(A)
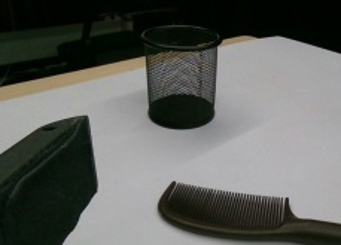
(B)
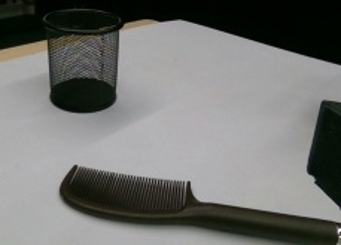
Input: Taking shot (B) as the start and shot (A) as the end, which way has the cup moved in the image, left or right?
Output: right
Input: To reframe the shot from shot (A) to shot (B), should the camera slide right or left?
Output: right
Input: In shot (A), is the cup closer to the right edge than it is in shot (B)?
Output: yes
